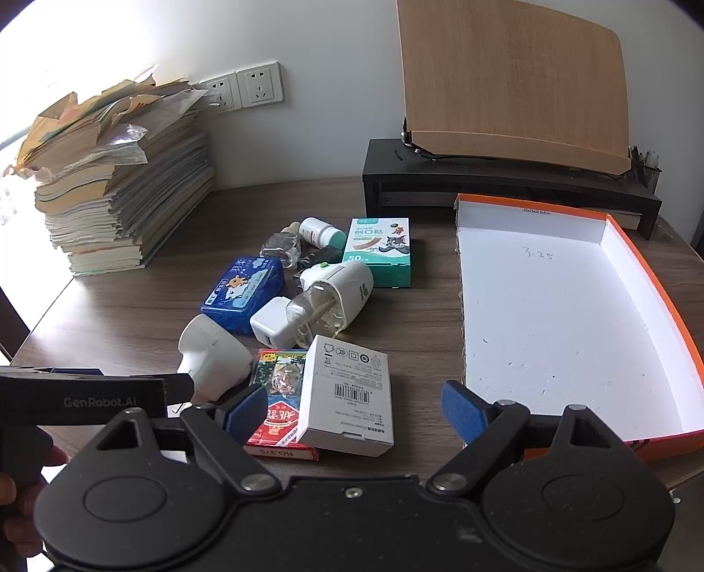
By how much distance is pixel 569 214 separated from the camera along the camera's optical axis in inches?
14.24

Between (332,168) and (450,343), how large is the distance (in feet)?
1.512

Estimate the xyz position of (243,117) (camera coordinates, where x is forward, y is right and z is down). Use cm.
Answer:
(53.9, -21.6, -37.5)

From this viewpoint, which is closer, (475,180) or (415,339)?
(415,339)

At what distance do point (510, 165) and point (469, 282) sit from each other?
0.695 ft

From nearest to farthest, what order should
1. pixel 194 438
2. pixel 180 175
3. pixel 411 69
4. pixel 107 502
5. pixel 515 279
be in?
pixel 107 502 → pixel 194 438 → pixel 515 279 → pixel 411 69 → pixel 180 175

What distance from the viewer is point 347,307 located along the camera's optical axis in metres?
0.281

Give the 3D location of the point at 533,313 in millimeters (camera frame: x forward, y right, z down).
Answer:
(291, 178, 4)

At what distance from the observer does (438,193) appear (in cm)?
45.4

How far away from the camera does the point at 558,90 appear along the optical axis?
0.341m

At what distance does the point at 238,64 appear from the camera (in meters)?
0.464

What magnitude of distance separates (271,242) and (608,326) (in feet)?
1.296

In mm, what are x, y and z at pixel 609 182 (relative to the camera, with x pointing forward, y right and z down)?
(369, 399, -198)

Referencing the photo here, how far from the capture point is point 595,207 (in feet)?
1.283

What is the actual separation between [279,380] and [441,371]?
130 mm

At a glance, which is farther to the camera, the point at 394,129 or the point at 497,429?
the point at 394,129

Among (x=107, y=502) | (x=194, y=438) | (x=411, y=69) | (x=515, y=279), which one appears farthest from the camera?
(x=411, y=69)

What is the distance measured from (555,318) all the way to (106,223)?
58.3 cm

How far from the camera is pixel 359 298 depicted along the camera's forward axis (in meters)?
0.293

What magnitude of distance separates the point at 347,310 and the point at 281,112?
468mm

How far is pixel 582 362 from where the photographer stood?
24.0 centimetres

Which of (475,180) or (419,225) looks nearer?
(475,180)

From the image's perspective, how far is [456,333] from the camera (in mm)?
287
